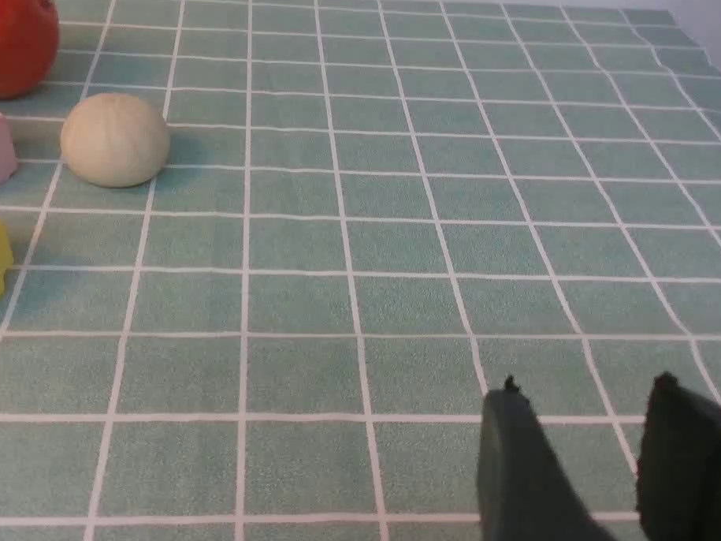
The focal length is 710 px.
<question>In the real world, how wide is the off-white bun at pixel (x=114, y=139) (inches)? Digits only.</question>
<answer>2.1</answer>
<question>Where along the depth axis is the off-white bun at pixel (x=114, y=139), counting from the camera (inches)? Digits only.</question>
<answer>13.6</answer>
